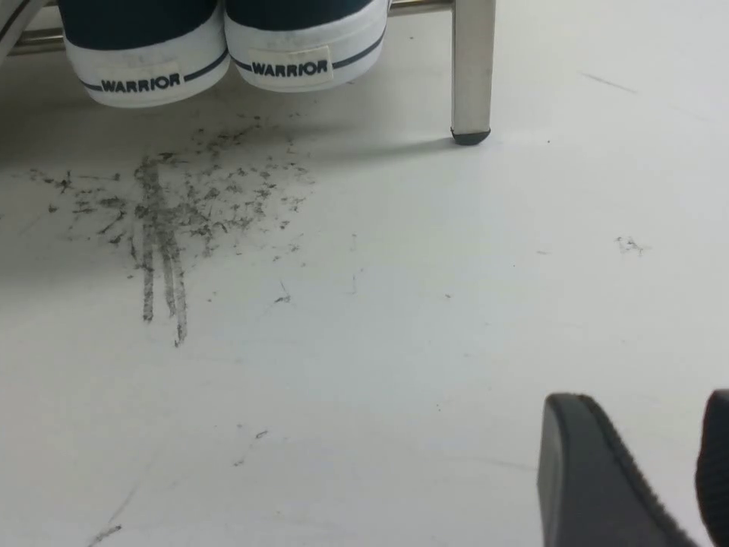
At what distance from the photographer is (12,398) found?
10.87 inches

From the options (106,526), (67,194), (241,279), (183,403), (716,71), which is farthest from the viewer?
(716,71)

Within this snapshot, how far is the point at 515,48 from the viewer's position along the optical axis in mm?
473

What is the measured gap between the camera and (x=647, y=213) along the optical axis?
34.1 centimetres

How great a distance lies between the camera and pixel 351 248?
332 mm

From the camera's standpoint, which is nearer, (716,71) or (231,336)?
(231,336)

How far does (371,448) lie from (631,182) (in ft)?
0.673

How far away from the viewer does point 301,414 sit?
0.869ft

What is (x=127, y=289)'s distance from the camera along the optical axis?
0.319 metres

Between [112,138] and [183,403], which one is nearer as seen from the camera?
[183,403]

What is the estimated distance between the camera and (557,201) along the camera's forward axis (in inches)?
13.82

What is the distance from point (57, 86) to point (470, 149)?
0.283 meters

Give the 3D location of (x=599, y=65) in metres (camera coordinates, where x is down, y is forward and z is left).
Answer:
(-0.134, 0.449, -0.151)

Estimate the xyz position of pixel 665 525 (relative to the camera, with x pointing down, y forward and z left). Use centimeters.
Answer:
(2.9, 7.8, -3.4)

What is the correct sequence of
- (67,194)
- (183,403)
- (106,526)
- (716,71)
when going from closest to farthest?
(106,526)
(183,403)
(67,194)
(716,71)

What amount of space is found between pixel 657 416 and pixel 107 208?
28.1 cm

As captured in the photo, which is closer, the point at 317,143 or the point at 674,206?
the point at 674,206

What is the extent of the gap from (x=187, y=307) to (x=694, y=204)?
249mm

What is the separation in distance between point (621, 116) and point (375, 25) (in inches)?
7.24

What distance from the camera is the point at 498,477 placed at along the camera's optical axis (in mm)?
242

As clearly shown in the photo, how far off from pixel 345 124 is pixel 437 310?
0.160 meters

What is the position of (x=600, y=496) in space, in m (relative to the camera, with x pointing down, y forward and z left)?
(0.027, 0.084, -0.029)

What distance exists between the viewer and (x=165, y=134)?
41.5 centimetres
